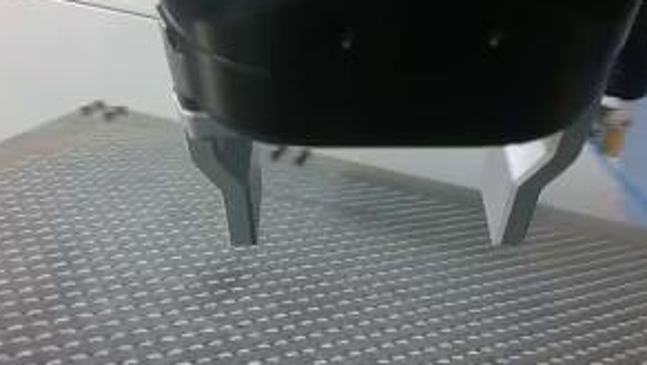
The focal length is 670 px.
true distance the surface at (125, 304) to the surface at (286, 324):
11.5 cm
true distance the surface at (574, 277) to the surface at (311, 226):
24.8 cm
true distance the surface at (36, 131) to the surface at (521, 348):
55.4 cm
the surface at (36, 131) camera depth:
74.5 cm
